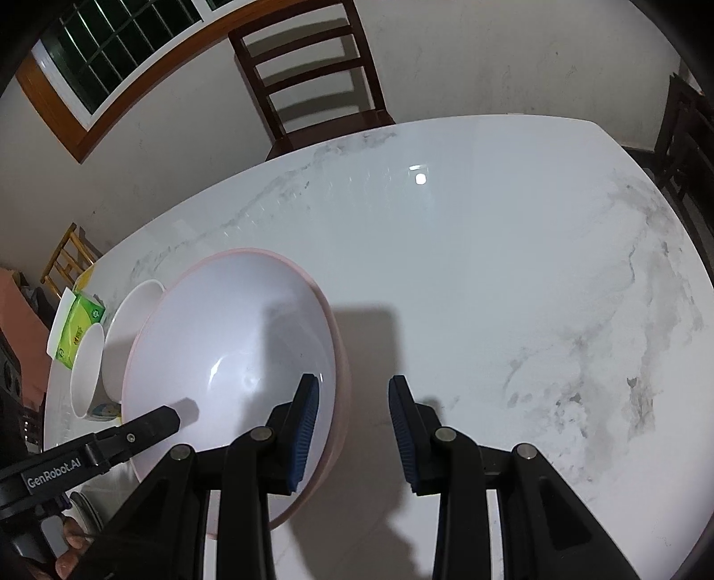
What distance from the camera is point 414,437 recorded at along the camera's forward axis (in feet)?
0.258

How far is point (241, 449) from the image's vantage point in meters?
0.068

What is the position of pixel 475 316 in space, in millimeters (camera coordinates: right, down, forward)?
(83, 5, 173)

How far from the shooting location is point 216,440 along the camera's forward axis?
0.521ft

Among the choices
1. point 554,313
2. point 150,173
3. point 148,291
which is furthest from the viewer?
point 150,173

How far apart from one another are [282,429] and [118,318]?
0.246 metres

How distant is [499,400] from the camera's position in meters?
0.145

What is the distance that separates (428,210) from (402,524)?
0.790ft

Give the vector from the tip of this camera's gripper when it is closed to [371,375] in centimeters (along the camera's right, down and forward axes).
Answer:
(1.1, 0.7, 4.7)

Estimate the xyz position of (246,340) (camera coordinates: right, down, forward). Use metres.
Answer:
(-0.073, 0.022, 0.179)

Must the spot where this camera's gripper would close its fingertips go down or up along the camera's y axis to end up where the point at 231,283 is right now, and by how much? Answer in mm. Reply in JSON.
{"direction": "up", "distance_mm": 52}

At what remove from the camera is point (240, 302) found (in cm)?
16.7

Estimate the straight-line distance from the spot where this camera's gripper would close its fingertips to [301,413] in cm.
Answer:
4.5

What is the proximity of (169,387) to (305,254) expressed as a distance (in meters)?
0.157

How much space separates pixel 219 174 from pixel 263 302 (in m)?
0.998

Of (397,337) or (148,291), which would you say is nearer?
(397,337)

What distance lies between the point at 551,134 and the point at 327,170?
1.010 feet

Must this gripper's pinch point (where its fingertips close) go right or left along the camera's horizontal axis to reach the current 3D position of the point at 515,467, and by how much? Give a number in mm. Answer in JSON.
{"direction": "right", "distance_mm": 47}

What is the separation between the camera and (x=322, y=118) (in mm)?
763

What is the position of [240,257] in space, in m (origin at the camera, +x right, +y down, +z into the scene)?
(-0.064, -0.030, 0.145)

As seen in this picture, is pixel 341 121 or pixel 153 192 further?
pixel 153 192

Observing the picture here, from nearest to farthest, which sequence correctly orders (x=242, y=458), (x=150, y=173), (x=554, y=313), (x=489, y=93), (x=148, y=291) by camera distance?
(x=242, y=458), (x=554, y=313), (x=148, y=291), (x=489, y=93), (x=150, y=173)

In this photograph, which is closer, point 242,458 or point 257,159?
point 242,458

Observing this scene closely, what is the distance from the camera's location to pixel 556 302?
0.518ft

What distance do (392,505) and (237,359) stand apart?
142 millimetres

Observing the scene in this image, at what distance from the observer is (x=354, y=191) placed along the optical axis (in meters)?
0.262

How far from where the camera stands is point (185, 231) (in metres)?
0.335
